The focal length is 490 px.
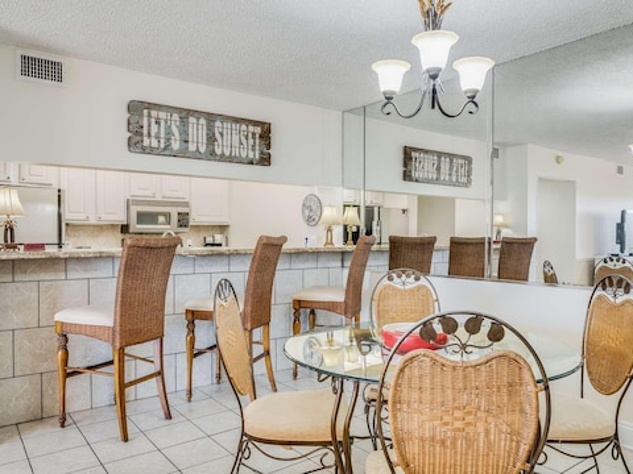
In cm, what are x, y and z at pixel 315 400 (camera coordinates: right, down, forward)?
(0, 68, 201)

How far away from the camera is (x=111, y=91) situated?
352 centimetres

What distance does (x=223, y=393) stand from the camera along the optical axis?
3441mm

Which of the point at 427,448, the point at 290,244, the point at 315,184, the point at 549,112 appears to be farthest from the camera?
the point at 290,244

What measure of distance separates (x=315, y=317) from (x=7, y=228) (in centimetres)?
236

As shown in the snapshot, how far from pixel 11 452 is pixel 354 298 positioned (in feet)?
7.30

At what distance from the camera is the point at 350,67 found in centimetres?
351

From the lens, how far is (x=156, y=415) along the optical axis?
3.02 m

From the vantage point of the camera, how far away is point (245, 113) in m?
4.19

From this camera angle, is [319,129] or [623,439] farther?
[319,129]

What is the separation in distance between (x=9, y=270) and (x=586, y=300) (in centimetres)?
338

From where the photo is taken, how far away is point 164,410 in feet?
9.78

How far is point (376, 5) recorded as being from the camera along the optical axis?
2544 mm

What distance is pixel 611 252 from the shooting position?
2831 mm

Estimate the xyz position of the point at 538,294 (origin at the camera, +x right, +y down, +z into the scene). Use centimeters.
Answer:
(139, 36, 305)

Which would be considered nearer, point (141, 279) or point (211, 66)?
point (141, 279)

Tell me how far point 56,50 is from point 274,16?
1579mm

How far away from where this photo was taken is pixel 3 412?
2844mm

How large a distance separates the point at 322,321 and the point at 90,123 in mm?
2442

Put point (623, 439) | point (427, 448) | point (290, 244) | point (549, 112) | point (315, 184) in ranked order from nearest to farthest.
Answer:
point (427, 448), point (623, 439), point (549, 112), point (315, 184), point (290, 244)

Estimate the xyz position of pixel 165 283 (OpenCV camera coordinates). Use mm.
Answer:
(-884, 274, 2841)

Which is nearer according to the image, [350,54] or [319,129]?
[350,54]

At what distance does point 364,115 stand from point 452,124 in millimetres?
1161
